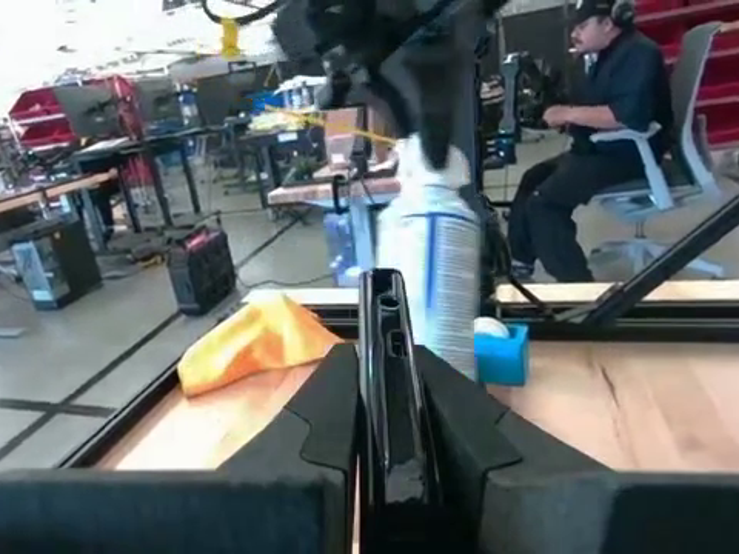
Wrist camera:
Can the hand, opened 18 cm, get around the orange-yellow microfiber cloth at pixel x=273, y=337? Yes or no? Yes.
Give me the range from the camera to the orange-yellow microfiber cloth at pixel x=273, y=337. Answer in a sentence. Seen from the camera, the orange-yellow microfiber cloth at pixel x=273, y=337 lies at a depth of 65.4 cm.
